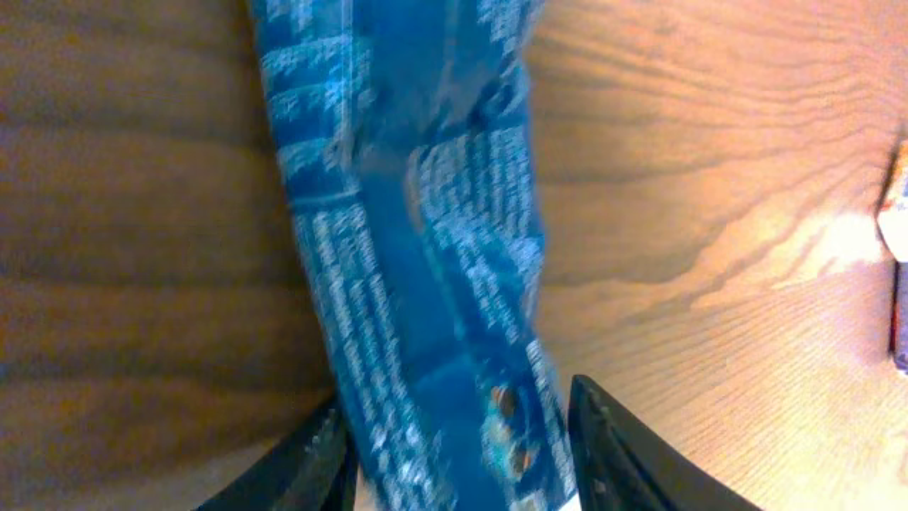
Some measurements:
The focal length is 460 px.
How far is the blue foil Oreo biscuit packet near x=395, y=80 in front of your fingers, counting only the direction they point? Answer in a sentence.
Only counting the approach direction, the blue foil Oreo biscuit packet near x=395, y=80 is forward of the fingertip plane by 0.015 m.
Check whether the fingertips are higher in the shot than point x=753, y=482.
Yes.
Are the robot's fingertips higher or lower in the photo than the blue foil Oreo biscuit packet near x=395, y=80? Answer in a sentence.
The robot's fingertips are lower in the photo.
